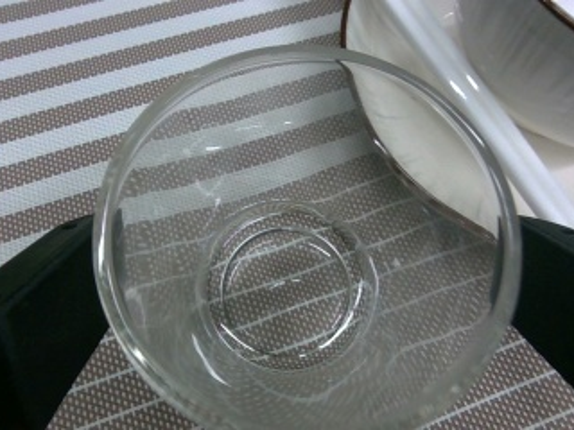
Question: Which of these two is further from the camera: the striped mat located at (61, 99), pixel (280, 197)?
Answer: striped mat located at (61, 99)

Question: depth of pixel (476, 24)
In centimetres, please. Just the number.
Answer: 12.6

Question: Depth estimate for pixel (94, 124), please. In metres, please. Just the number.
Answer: 0.164

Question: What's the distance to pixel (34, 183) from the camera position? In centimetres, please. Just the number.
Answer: 15.4

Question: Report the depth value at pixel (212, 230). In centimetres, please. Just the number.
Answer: 13.5

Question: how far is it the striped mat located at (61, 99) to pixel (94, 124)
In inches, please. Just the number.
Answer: 0.8

